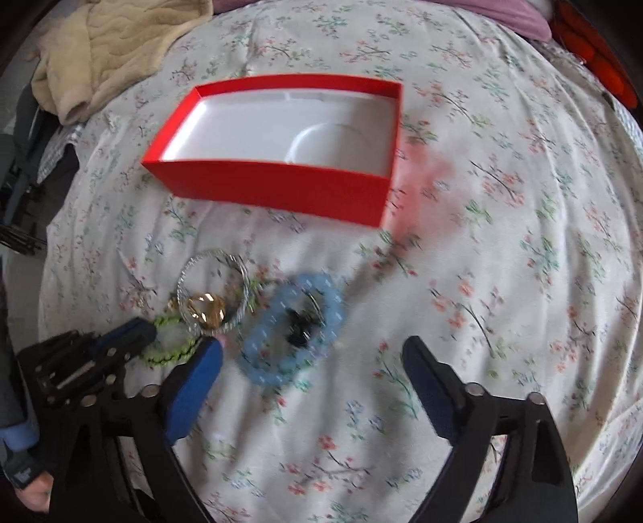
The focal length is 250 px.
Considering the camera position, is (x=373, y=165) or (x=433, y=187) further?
(x=433, y=187)

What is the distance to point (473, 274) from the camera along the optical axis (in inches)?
5.33

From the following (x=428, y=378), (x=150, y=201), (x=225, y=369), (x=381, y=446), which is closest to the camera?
(x=428, y=378)

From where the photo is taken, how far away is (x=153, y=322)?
0.550 feet

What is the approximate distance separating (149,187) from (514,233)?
321 mm

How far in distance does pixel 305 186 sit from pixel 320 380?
11.7 cm

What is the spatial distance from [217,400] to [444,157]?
24.7 cm

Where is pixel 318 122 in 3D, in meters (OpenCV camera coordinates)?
(0.002, -0.104, 0.150)

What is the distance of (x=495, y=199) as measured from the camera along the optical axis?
14.5cm

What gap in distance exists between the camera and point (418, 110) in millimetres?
175

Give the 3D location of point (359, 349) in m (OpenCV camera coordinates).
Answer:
(0.027, 0.047, 0.144)

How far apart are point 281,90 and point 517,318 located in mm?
241

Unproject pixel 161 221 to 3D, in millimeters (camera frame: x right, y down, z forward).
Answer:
(-137, -45, 187)

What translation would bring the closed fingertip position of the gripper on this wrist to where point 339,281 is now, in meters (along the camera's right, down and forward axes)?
(0.014, -0.031, 0.027)

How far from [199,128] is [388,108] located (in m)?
0.15

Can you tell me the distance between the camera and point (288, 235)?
0.17 metres

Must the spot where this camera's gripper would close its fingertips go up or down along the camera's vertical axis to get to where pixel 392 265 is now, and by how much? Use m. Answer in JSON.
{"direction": "up", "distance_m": 0.041}

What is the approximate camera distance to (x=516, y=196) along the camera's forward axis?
5.61 inches

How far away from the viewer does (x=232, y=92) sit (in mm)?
163

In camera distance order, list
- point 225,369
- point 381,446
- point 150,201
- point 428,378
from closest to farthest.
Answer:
point 428,378
point 381,446
point 225,369
point 150,201

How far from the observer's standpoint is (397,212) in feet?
0.54

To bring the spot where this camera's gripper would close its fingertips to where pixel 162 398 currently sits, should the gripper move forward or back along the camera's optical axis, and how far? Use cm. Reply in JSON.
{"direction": "back", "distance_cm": 6.5}

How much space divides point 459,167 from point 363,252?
107 millimetres

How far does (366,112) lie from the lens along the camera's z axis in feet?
0.47

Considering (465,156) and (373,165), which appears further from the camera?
(465,156)

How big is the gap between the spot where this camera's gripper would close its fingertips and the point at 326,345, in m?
0.02

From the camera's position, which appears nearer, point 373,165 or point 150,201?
point 373,165
